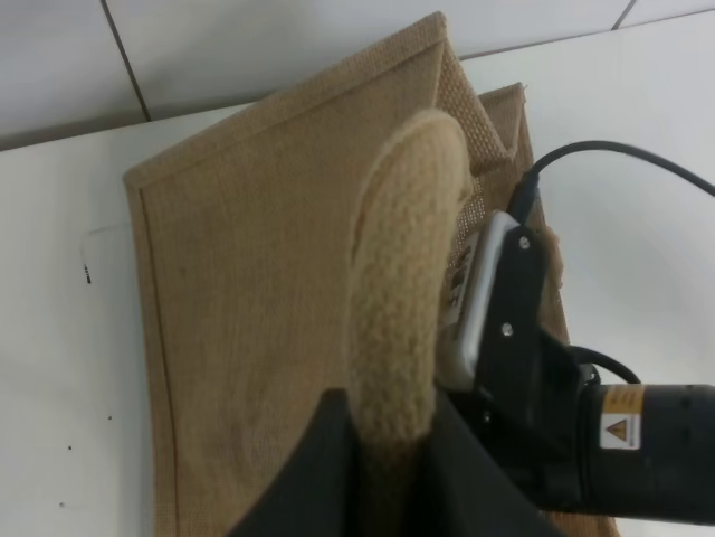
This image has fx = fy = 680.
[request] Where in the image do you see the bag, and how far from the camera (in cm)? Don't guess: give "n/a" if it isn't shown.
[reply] (247, 291), 38.1 cm
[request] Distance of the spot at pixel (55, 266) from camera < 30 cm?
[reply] No
